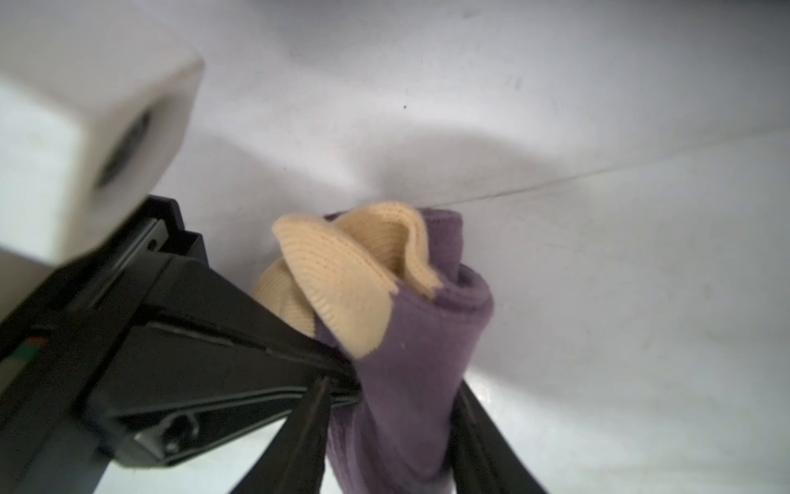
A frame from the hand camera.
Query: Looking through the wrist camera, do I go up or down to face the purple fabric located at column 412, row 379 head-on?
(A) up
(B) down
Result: A
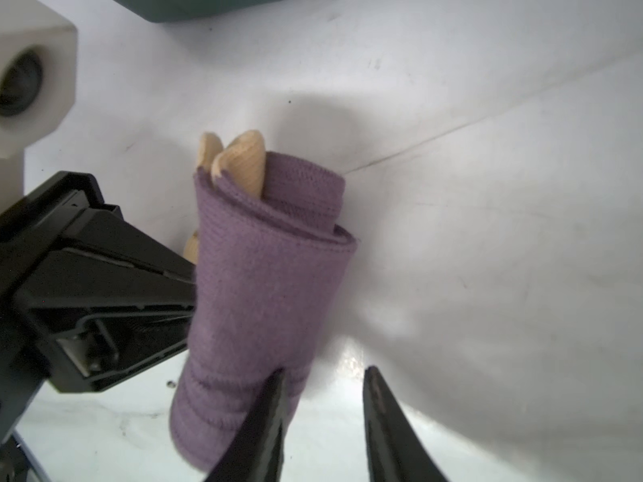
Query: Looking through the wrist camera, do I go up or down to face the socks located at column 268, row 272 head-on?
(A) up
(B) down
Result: A
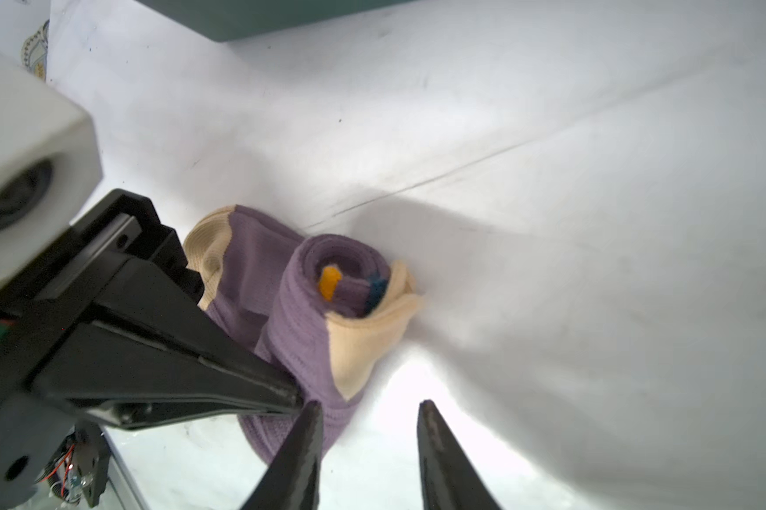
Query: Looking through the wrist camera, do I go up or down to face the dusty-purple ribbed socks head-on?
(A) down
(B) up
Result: B
